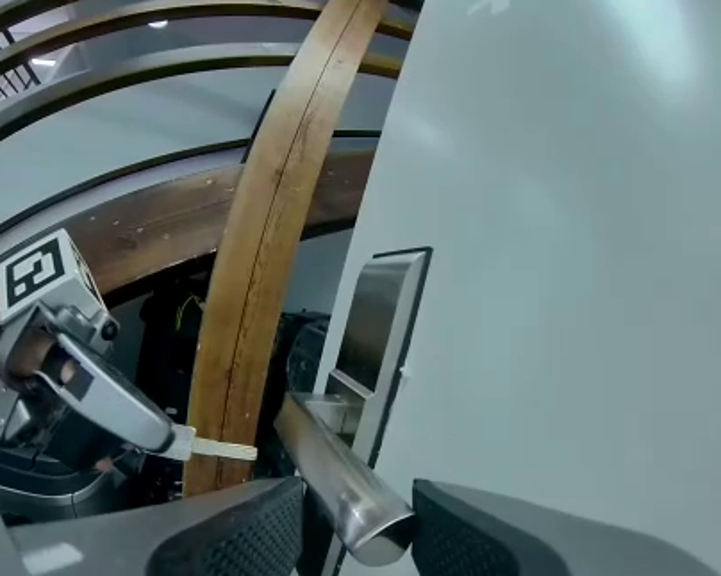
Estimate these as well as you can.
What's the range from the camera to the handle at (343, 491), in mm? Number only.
80

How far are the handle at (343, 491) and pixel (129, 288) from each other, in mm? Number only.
762

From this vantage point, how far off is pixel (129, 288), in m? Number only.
0.572

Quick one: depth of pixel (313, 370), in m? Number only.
0.994

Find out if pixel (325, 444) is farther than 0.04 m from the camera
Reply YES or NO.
YES

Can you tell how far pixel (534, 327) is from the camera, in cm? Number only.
10.4

